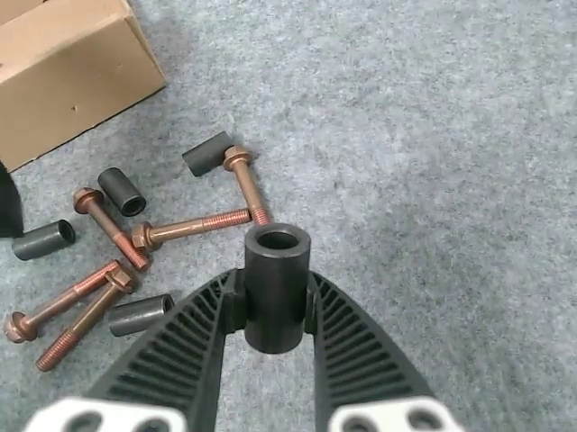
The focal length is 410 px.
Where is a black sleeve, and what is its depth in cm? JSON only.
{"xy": [278, 260], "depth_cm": 11.6}
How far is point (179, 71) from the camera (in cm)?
33.3
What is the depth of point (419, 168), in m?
0.264
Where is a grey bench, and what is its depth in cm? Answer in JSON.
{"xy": [433, 135], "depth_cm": 27.2}
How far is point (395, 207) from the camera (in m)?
0.256
